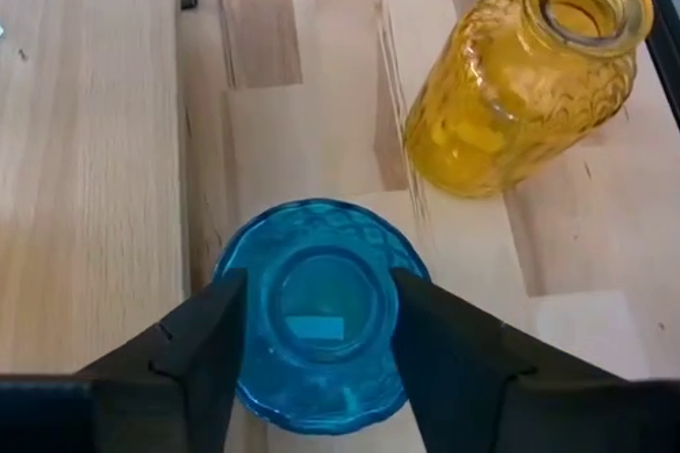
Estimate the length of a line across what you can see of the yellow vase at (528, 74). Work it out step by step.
True size ~ 5.7 cm
Endpoints: (478, 1), (574, 142)
Size in pixels = sqrt((574 - 478)**2 + (142 - 1)**2) = 171 px
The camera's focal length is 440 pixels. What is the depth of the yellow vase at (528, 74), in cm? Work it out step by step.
Depth = focal length * true size / size in pixels = 440 * 5.7 / 171 = 14.7 cm
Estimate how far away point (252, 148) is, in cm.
22.0
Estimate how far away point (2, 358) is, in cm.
15.4
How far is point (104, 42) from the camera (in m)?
0.19
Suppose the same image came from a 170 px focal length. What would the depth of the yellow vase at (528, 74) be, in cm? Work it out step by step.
Depth = focal length * true size / size in pixels = 170 * 5.7 / 171 = 5.7 cm
